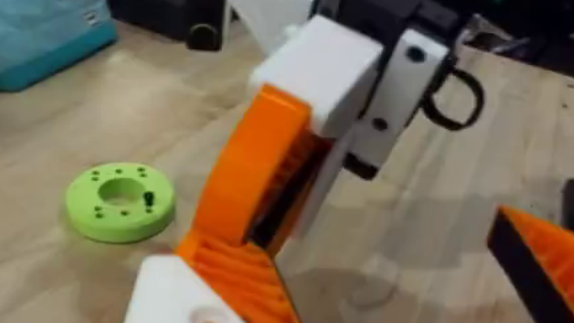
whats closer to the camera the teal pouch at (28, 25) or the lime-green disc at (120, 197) the lime-green disc
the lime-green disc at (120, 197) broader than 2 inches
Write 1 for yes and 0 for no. 1
